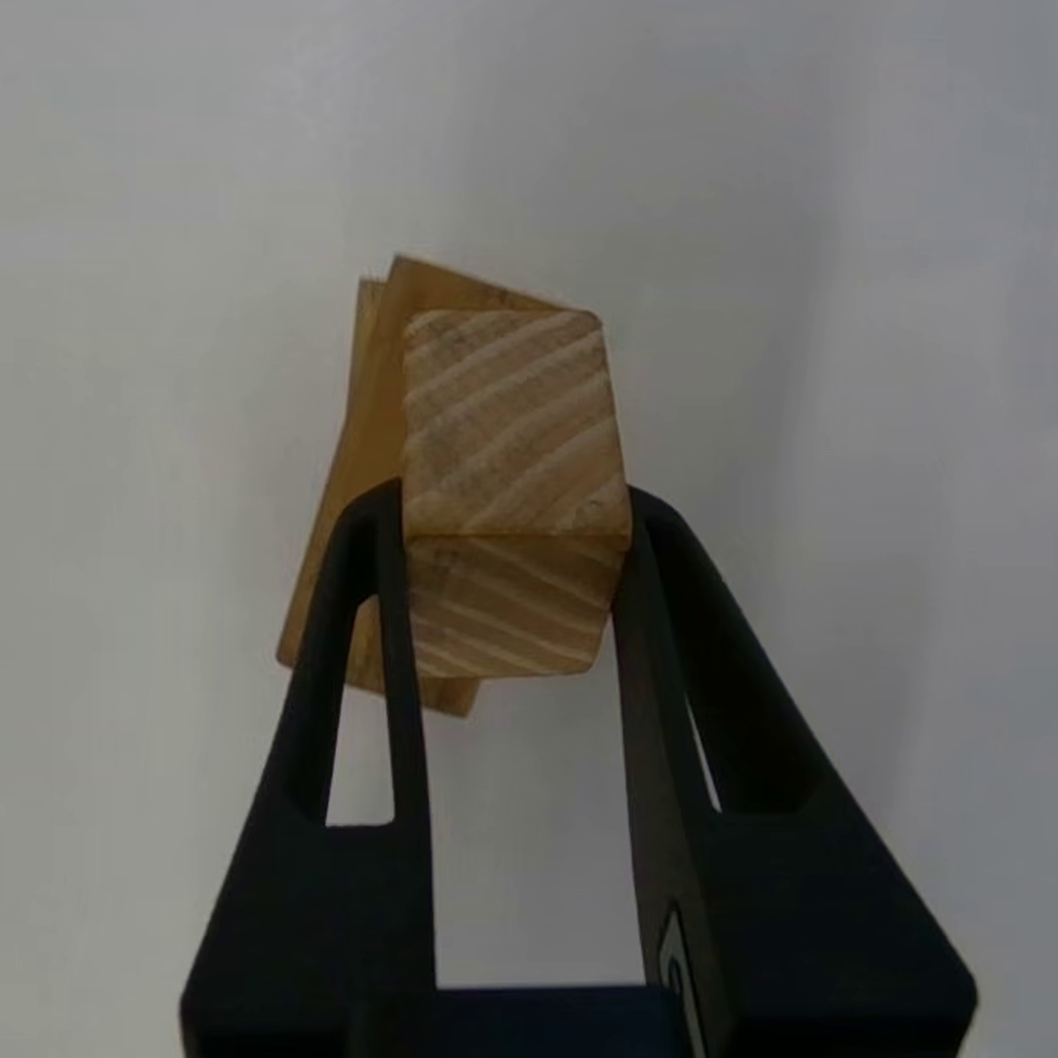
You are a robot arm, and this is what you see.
[INFO] width across the triangular building block at [512, 493]: 25 millimetres
[INFO] est. length of the triangular building block at [512, 493]: 47 millimetres
[INFO] the triangular building block at [512, 493] z-depth: 110 millimetres
